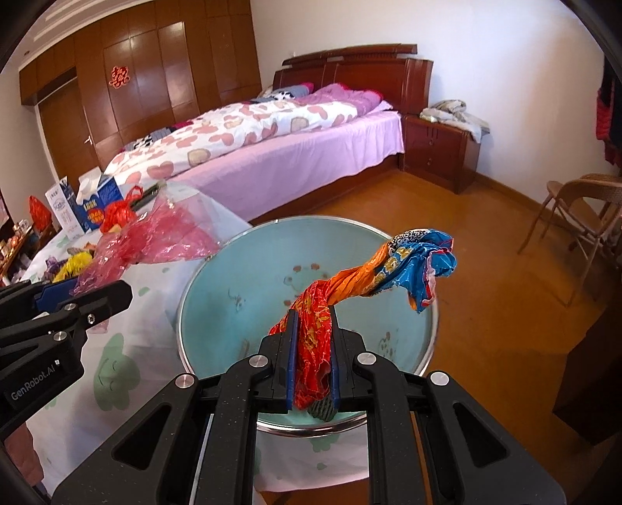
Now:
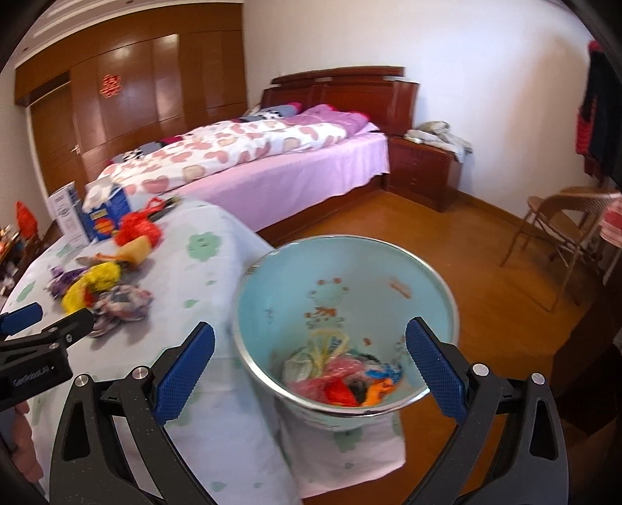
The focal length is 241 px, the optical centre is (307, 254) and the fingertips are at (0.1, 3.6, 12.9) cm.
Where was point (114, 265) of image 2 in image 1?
[88, 254]
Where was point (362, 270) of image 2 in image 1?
[342, 256]
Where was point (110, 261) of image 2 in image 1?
[86, 251]
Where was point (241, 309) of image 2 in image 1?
[192, 297]
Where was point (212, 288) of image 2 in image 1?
[167, 275]
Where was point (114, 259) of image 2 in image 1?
[91, 249]
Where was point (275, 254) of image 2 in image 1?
[239, 237]
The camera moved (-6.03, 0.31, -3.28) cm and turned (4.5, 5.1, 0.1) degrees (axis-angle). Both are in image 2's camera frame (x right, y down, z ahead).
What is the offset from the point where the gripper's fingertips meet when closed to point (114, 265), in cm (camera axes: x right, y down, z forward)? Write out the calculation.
Match in image 1: (88, 254)
Lens distortion: too large to triangulate
Depth ≈ 20.2 cm
Right of the camera ≈ -21.3 cm
Down from the camera ≈ 1.2 cm
Offset = (right, down, depth) − fingertips = (-21.3, 1.2, 20.2) − (0.1, 3.6, 12.9) = (-21.4, -2.4, 7.3) cm
Would the fingertips close on that exact spot? no
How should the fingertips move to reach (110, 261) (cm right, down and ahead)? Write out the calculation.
Match in image 1: (86, 251)
Lens distortion: too large to triangulate
Depth ≈ 20.6 cm
Right of the camera ≈ -22.4 cm
Down from the camera ≈ 0.8 cm
Offset = (right, down, depth) − fingertips = (-22.4, 0.8, 20.6) − (0.1, 3.6, 12.9) = (-22.5, -2.8, 7.7) cm
Would the fingertips close on that exact spot? no
